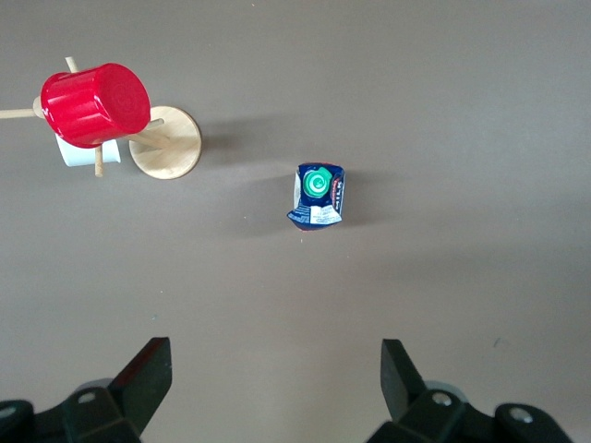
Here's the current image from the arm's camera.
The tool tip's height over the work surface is 471 mm.
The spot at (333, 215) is 197 mm above the work surface.
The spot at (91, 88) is 305 mm above the work surface.
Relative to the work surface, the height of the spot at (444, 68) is 0 mm.
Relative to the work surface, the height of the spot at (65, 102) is 298 mm.
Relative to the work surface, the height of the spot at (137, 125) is 269 mm.
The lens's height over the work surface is 626 mm.
